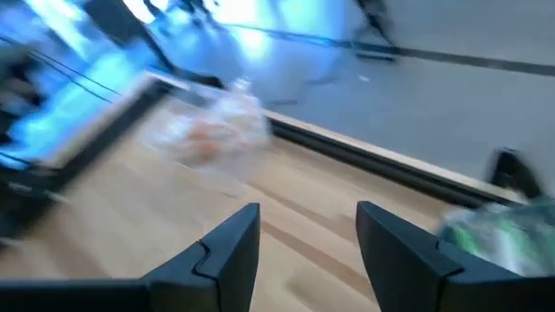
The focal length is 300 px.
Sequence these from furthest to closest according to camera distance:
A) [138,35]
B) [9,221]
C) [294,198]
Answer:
[138,35] → [9,221] → [294,198]

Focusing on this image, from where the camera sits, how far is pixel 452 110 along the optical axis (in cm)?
146.1

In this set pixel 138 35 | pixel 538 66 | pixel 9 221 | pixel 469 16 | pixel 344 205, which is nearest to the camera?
pixel 344 205

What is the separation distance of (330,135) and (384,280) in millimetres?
376

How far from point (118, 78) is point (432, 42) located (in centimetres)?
272.9

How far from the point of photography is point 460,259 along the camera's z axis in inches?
2.47

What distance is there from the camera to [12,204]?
1.859 ft

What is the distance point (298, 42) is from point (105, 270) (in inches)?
85.07

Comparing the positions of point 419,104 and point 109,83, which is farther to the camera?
point 109,83

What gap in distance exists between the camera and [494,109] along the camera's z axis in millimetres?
1387

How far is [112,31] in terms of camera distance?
307.1cm

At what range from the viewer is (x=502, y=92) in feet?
4.692

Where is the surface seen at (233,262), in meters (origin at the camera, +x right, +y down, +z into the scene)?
(-0.010, 0.024, 0.068)

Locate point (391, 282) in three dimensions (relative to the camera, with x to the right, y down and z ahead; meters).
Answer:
(0.030, 0.033, 0.078)

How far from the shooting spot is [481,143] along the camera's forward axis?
4.296 feet

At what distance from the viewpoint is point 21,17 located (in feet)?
9.150

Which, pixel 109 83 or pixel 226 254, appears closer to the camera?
pixel 226 254

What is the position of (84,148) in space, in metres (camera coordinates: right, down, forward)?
(-0.424, -0.015, 0.670)

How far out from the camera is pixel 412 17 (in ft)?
6.666

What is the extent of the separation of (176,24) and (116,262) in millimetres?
3423

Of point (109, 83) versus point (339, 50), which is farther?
point (109, 83)

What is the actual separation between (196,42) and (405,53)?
195.3 centimetres

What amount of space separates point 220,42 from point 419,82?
1.794 meters
